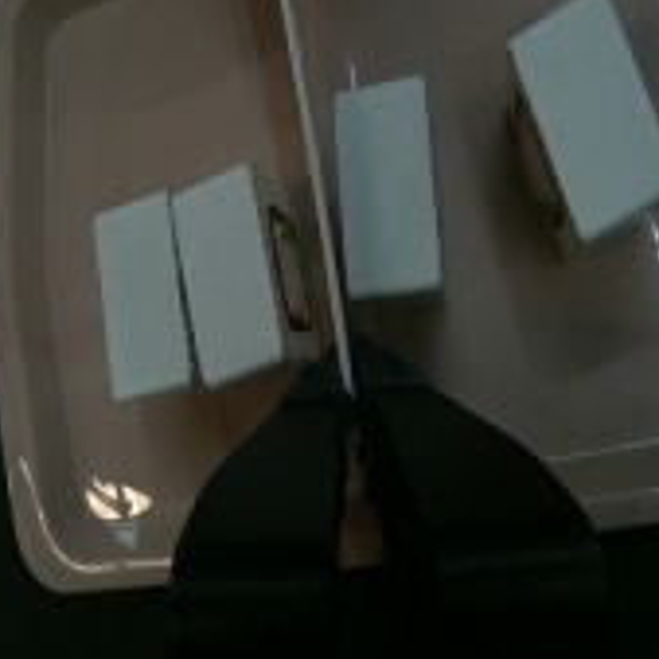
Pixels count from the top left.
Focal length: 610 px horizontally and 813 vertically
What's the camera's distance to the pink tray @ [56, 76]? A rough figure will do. 20 cm
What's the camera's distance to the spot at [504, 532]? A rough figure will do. 8 cm
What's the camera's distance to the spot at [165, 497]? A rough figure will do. 18 cm
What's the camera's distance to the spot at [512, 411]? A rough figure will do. 16 cm
